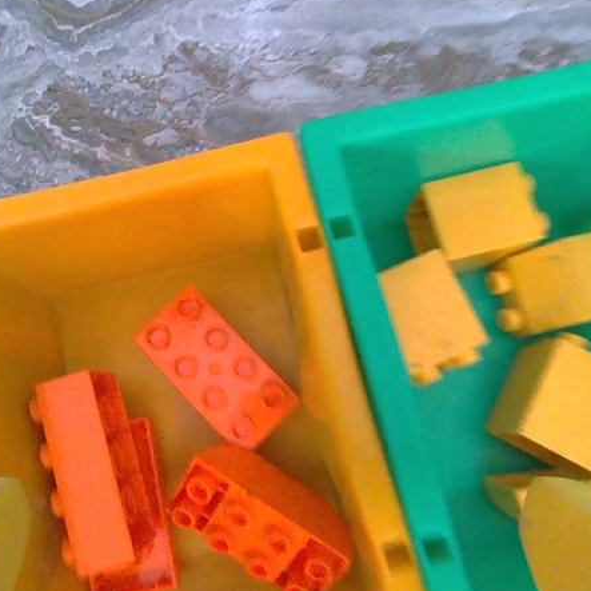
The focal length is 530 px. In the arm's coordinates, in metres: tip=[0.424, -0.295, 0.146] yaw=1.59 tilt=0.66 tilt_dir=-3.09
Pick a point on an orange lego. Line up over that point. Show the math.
Orange lego: at (240, 396)
Going straight down, the gripper lands at: (280, 465)
Error right in the image ≈ -0.015 m
Error up in the image ≈ 0.025 m
Image right, in the arm's axes = (cos(yaw), sin(yaw)) = (cos(1.59), sin(1.59)) = (-0.019, 1.000)
Image up, in the arm's axes = (-sin(yaw), cos(yaw)) = (-1.000, -0.019)
Move = error right · image right + error up · image up = -0.015 · (-0.019, 1.000) + 0.025 · (-1.000, -0.019) = (-0.025, -0.015) m
Target = tip + move = (0.424, -0.295) + (-0.025, -0.015) = (0.399, -0.310) m
Length of the move = √((-0.025)² + (-0.015)²) = 0.029 m
Lined up before the move (within 0.02 m)? 0.029 ≥ 0.02, so no
